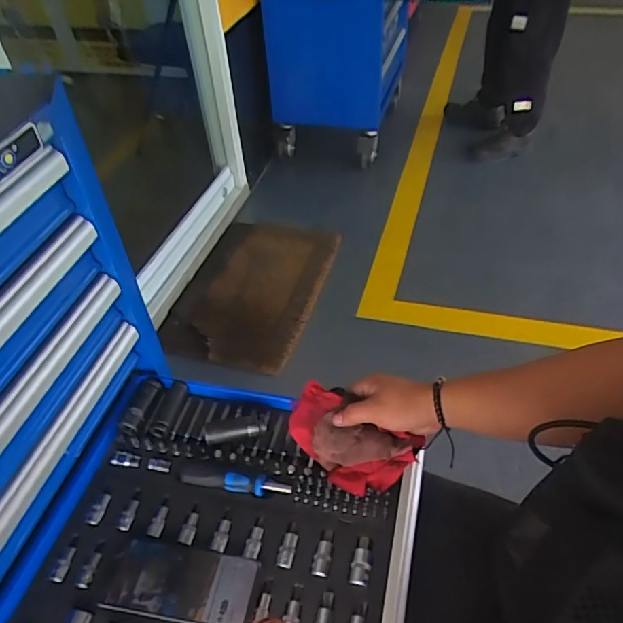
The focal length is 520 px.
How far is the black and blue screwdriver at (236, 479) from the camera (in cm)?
63.2
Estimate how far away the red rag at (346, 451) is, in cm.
60.4
